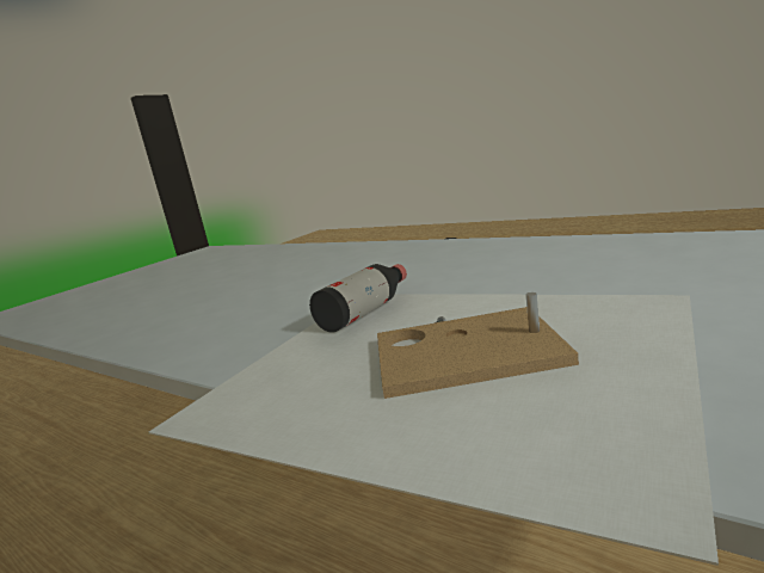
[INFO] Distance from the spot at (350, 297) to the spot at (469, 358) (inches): 9
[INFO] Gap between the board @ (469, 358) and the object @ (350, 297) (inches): 3
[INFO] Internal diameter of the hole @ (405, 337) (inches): 2
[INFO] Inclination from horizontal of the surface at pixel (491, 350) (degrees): 0
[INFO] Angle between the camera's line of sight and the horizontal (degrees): 16
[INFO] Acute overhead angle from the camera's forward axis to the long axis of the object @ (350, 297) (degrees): 39
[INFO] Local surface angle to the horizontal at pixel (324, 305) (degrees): 90
